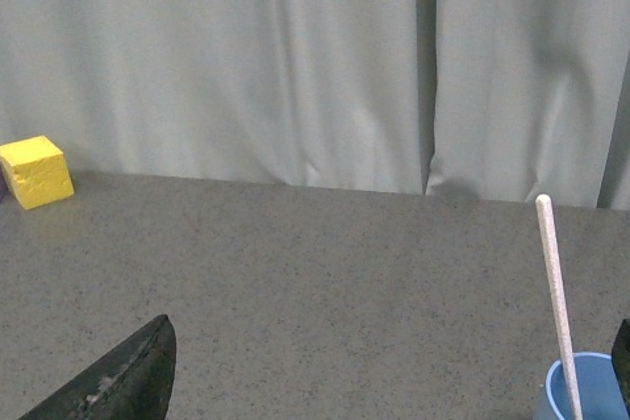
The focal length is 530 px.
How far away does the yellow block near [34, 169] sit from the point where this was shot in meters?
0.616
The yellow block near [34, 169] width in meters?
0.069
